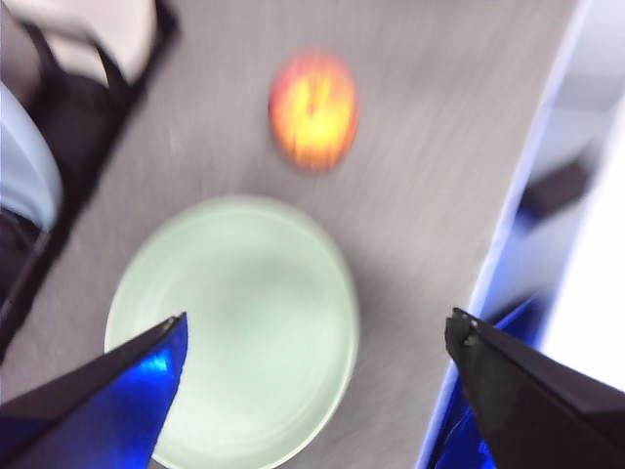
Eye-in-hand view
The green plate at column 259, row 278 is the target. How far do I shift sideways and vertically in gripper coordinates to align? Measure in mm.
50 mm to the left, 90 mm down

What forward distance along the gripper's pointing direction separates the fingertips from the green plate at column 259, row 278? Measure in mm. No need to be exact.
215 mm

